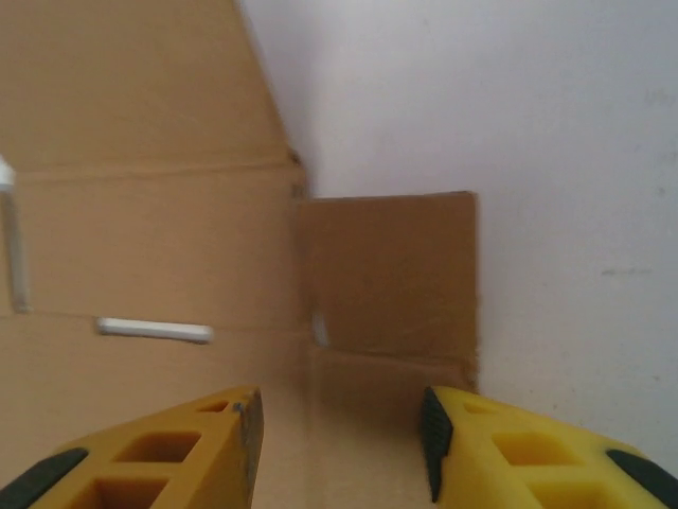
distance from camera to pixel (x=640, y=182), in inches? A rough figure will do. Roughly 3 in
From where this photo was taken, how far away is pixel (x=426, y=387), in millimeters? Roughly 93 mm
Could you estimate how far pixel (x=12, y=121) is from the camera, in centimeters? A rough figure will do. Roughly 12 cm
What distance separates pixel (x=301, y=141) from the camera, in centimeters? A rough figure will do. Roughly 10 cm
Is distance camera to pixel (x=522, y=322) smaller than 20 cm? Yes
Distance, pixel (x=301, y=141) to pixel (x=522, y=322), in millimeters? Roughly 65 mm
